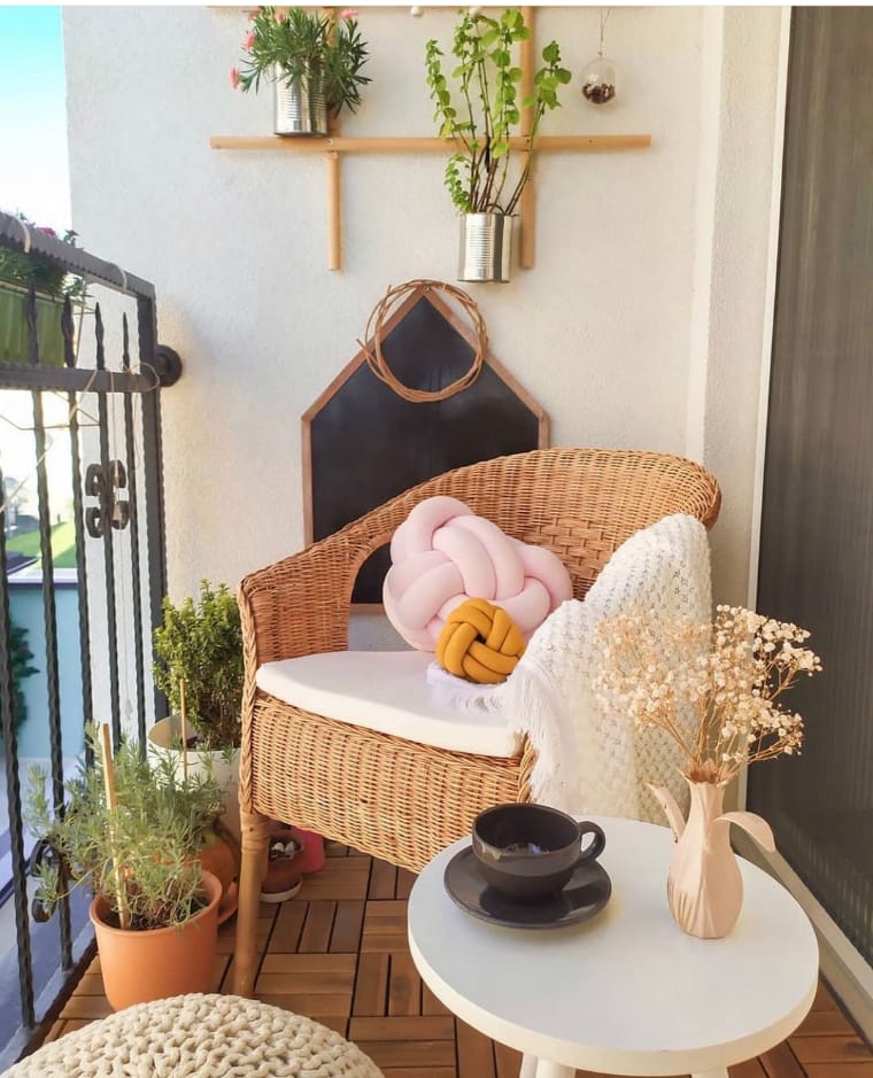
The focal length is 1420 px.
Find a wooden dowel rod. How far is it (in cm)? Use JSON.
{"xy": [426, 145], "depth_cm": 284.4}
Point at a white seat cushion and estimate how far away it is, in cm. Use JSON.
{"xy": [386, 699], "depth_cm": 223.2}
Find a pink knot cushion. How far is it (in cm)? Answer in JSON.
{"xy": [465, 572], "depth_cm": 247.8}
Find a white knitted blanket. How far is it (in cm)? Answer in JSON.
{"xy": [569, 668], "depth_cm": 204.2}
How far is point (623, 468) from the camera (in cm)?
266.7
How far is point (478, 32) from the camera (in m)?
2.79
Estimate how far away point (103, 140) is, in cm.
287.9
